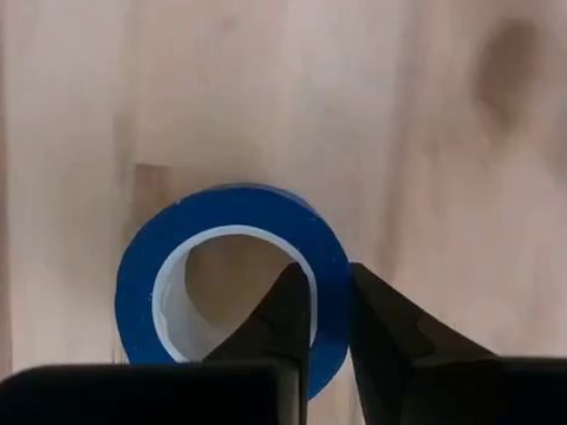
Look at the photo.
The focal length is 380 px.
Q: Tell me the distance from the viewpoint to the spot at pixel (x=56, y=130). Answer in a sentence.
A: Looking through the camera, the spot at pixel (x=56, y=130) is about 0.127 m away.
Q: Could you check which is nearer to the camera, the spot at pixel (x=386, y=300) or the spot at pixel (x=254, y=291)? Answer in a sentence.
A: Of the spot at pixel (x=386, y=300) and the spot at pixel (x=254, y=291), the camera is closer to the spot at pixel (x=386, y=300).
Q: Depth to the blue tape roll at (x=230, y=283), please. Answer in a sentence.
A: Judging by eye, the blue tape roll at (x=230, y=283) is 0.124 m from the camera.
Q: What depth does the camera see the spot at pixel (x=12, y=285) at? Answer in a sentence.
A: In this image, the depth of the spot at pixel (x=12, y=285) is roughly 0.136 m.
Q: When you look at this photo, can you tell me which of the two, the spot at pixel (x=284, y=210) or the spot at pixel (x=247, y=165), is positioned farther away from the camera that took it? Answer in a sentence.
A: In terms of distance to the camera, between the spot at pixel (x=284, y=210) and the spot at pixel (x=247, y=165) the larger belongs to the spot at pixel (x=247, y=165).
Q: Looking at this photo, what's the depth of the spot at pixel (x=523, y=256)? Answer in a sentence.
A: The picture puts the spot at pixel (x=523, y=256) at a depth of 0.117 m.
